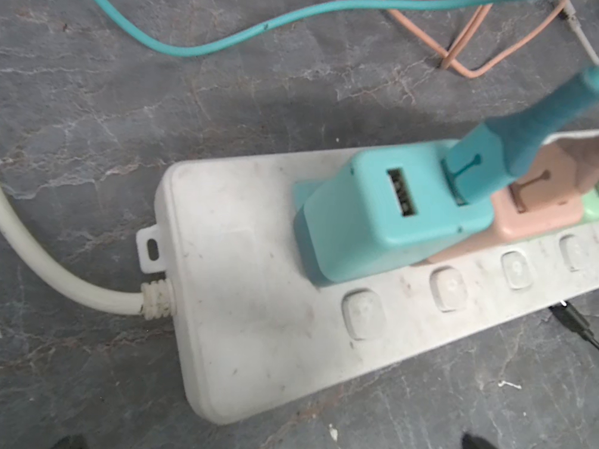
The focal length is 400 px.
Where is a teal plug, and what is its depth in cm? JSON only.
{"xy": [383, 215], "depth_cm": 9.7}
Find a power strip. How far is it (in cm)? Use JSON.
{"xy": [276, 337], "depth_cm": 12.8}
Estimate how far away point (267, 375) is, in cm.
12.4
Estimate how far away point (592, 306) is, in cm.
23.7
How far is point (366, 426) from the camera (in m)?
0.17
